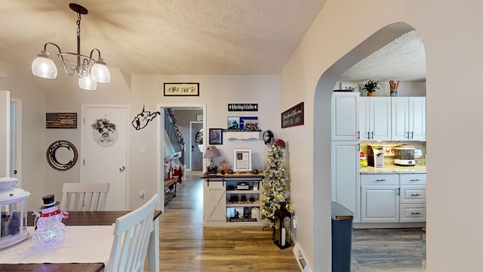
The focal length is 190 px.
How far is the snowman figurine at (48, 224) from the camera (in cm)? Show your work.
Endpoints: (51, 194), (50, 247)
True size ~ 34.2 cm
Size in pixels = sqrt((51 - 50)**2 + (247 - 194)**2) = 53 px
Depth = focal length * true size / size in pixels = 190 * 34.2 / 53 = 122.6 cm
